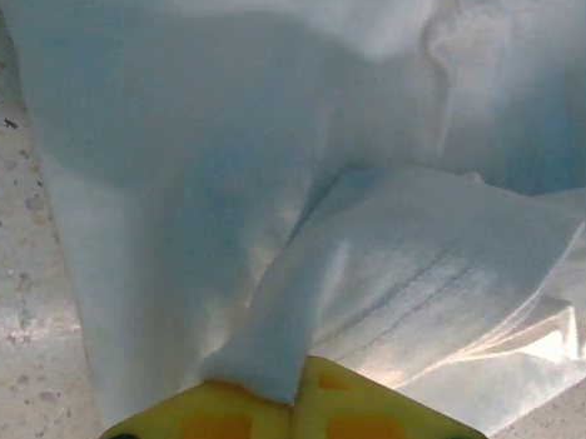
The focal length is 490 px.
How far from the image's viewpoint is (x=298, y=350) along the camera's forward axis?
84mm

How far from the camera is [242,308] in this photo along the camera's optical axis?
0.159 meters

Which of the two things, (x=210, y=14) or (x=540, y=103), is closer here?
(x=210, y=14)

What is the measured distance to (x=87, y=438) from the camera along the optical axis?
0.511 ft

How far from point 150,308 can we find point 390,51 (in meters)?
0.108

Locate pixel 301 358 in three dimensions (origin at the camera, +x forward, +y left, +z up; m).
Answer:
(0.083, -0.001, -0.024)

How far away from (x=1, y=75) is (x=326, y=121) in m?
0.086

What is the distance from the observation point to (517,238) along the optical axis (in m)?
0.131

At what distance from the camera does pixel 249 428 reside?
0.069 metres

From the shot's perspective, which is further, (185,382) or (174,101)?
(185,382)

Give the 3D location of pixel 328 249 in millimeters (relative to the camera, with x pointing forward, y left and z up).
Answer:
(112, -8, -7)

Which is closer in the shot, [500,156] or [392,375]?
[392,375]

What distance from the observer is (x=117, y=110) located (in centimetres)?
12.1

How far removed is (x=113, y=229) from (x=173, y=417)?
0.250 feet

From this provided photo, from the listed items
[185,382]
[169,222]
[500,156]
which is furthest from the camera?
[500,156]

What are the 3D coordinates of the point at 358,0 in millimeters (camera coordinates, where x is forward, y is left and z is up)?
(139, -19, 63)

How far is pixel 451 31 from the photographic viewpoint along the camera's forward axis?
15.9 cm

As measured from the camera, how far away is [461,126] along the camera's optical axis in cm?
17.7

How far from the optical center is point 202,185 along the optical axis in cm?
13.9

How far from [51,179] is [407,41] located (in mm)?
111

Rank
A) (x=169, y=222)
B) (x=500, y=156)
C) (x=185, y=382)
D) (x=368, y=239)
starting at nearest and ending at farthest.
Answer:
(x=368, y=239), (x=169, y=222), (x=185, y=382), (x=500, y=156)

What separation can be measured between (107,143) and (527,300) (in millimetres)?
115
